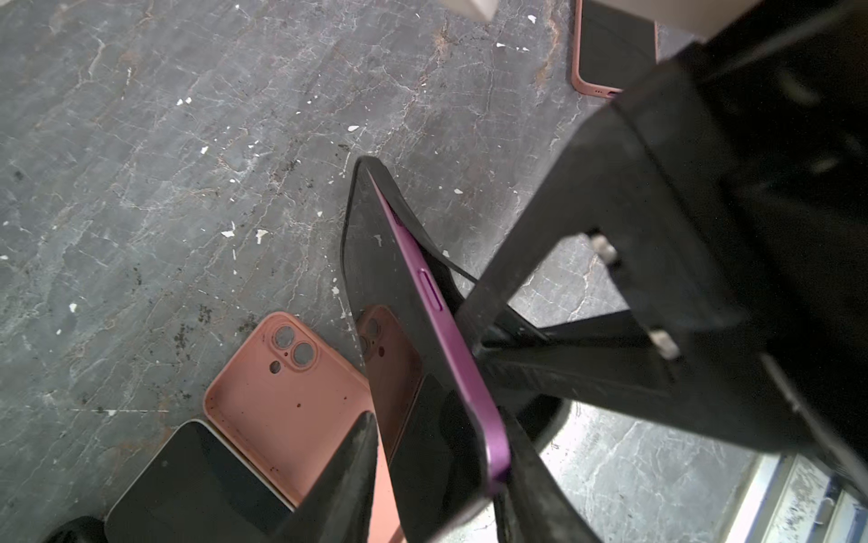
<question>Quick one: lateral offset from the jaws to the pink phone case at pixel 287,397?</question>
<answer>95 mm to the left.</answer>
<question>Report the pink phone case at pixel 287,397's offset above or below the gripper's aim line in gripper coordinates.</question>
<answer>77 mm down.</answer>
